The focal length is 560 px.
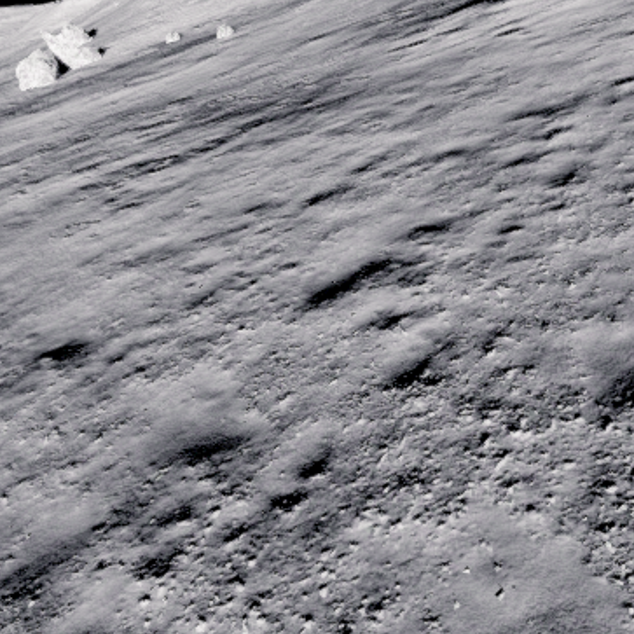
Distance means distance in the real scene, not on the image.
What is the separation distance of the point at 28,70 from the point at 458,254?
140ft

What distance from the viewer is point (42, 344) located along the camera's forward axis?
9743 millimetres

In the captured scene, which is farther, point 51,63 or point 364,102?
point 51,63

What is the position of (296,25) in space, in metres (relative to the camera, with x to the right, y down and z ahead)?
(-1.09, -15.29, 27.49)

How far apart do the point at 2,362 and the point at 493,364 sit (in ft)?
25.8

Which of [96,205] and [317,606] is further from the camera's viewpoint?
[96,205]

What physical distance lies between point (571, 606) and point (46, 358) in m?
8.05

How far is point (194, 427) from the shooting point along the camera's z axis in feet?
22.3

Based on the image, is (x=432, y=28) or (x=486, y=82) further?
(x=432, y=28)

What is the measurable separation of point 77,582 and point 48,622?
1.09 feet

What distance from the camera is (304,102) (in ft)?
51.5

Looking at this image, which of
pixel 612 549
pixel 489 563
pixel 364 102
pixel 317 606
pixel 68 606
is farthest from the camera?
pixel 364 102

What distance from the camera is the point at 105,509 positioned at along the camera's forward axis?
20.8 feet

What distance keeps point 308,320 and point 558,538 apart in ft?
13.5

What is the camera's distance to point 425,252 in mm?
7717

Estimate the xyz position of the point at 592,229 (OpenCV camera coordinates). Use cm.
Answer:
(355, -112, 671)

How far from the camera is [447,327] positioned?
6.40 meters

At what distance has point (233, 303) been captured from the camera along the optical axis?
8562mm

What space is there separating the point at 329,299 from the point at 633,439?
4.19 m

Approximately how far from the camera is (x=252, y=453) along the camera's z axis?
612 centimetres

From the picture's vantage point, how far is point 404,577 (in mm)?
4515

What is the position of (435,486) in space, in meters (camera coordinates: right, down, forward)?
(1.04, 1.40, 4.96)

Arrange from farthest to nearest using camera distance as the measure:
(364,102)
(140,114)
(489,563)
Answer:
(140,114), (364,102), (489,563)
